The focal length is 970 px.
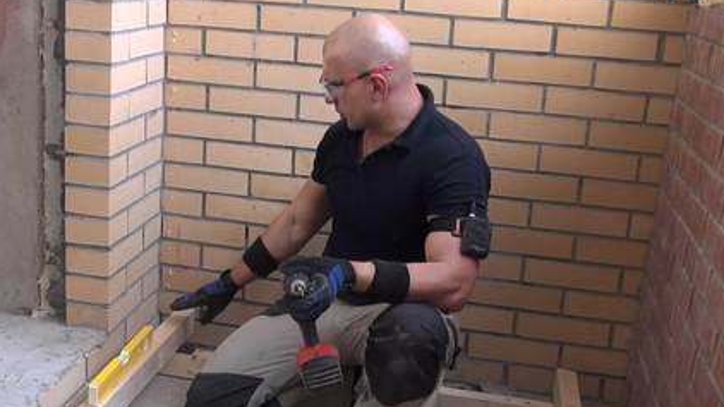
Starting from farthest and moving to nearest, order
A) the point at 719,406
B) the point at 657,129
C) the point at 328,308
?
the point at 657,129 > the point at 328,308 > the point at 719,406

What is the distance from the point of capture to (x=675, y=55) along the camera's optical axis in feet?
9.83

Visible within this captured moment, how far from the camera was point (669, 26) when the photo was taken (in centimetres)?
298

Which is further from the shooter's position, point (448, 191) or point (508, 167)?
point (508, 167)

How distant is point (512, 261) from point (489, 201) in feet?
0.71

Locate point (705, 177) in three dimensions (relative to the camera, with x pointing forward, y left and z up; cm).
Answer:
(249, -86, 6)

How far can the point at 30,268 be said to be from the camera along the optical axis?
9.74 feet

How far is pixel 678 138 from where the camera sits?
2895 mm

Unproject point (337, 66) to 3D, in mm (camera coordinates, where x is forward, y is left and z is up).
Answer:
(2649, 69, 374)

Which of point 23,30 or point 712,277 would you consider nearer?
point 712,277

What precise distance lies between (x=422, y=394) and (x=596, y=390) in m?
0.93

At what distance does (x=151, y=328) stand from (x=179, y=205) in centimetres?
46

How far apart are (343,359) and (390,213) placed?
17.6 inches

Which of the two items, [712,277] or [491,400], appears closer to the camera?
[712,277]

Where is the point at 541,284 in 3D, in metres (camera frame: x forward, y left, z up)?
(3.20, -0.59, -0.26)

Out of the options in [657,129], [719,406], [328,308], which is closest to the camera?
[719,406]

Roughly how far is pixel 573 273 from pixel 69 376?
1615mm

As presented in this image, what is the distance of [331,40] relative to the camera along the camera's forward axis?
2678 mm

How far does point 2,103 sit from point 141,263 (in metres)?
0.69

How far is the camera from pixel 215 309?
308 centimetres

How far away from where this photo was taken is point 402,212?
2731mm

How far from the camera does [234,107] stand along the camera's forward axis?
126 inches

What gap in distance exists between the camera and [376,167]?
2.76 metres
